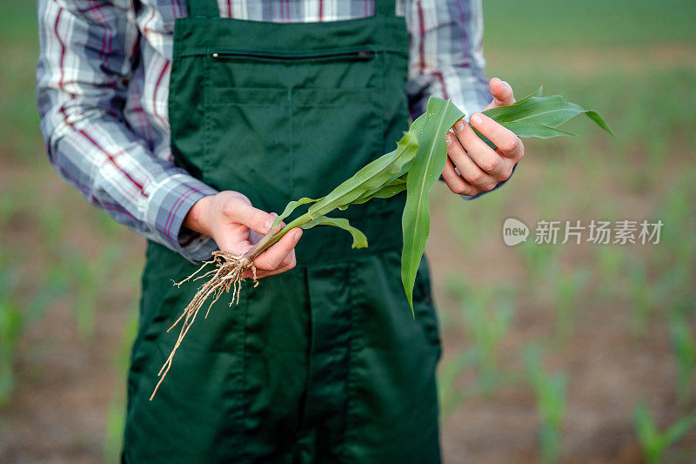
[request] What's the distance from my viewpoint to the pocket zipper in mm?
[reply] About 912 mm.
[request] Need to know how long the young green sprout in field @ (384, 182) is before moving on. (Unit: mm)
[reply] About 535 mm.
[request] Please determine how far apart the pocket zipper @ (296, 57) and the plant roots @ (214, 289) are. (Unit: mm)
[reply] About 274 mm.
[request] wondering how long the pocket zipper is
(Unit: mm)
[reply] About 187 mm.
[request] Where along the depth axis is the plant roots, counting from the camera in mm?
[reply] About 883 mm.
